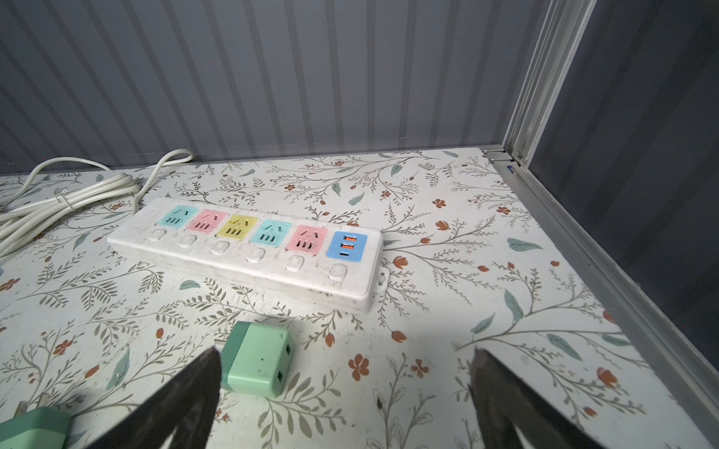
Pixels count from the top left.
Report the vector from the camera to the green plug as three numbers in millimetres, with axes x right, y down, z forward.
[-62, 96, 178]
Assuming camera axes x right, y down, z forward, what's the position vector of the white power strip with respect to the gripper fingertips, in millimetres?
[-97, -22, 162]
